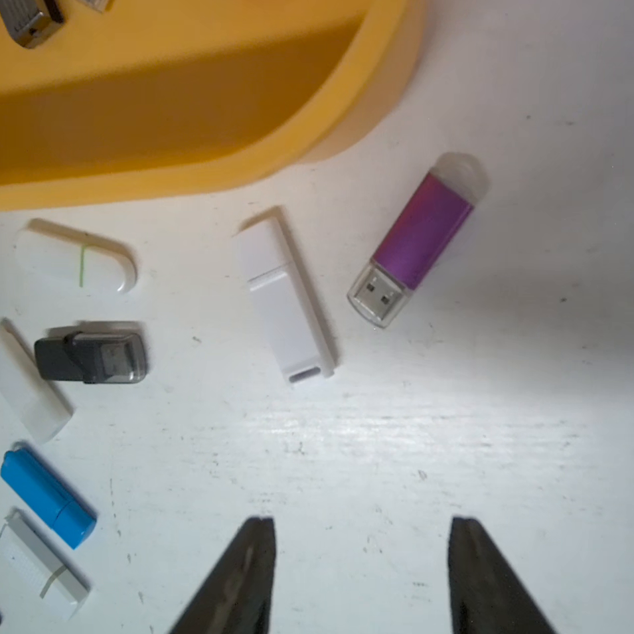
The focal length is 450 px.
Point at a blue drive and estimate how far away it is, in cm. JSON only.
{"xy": [23, 471], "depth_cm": 20.5}
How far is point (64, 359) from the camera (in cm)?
18.5
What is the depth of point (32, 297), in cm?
19.4
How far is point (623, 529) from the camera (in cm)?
14.0
